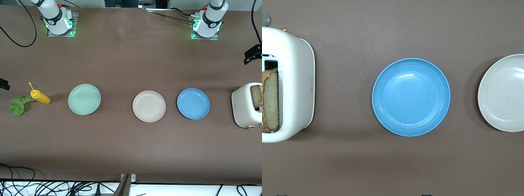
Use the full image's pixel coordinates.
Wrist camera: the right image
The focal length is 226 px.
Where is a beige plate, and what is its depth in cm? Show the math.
Position in the image: (515, 93)
Endpoints: (515, 54), (515, 131)
Apparent size = 131 - 54 = 77 px
Actual size ~ 19.9 cm
Depth = focal length * actual size / apparent size = 226 * 19.9 / 77 = 58.4 cm
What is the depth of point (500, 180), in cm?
62.9
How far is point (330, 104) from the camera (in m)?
0.593
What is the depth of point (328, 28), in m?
0.561
